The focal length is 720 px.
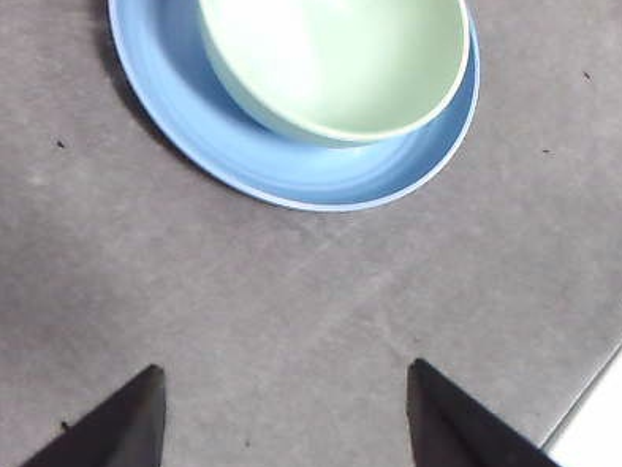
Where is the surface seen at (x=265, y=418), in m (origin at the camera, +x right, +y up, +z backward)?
(-0.020, -0.081, -0.316)

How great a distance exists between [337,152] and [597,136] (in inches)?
7.76

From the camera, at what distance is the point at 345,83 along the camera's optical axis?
402 mm

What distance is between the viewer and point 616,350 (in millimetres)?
413

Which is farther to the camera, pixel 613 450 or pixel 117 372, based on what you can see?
pixel 613 450

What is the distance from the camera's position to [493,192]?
1.376 feet

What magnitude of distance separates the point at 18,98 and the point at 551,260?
29.7 cm

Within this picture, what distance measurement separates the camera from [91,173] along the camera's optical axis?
12.63 inches

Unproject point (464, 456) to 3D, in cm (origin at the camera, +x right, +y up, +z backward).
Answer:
(1.9, -2.8, -9.2)

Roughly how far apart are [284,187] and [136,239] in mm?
77

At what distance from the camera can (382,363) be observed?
34.9cm

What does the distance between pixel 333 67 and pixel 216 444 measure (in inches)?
8.45

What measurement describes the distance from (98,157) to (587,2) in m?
0.379

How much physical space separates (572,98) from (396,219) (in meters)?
0.175

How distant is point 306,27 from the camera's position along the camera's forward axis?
40.6 centimetres

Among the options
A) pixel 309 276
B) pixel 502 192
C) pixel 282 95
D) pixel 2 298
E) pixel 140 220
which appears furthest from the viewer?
pixel 502 192

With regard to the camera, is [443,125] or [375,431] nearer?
[375,431]

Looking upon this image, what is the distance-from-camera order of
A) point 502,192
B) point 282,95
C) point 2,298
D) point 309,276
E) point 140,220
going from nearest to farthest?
point 2,298 → point 140,220 → point 309,276 → point 282,95 → point 502,192

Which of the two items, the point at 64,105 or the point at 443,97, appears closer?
the point at 64,105

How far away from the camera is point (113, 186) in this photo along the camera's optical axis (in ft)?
1.060

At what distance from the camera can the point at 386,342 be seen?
1.164 ft

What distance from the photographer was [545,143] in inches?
17.75

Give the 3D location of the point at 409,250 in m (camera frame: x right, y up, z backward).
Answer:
(0.052, -0.009, -0.381)
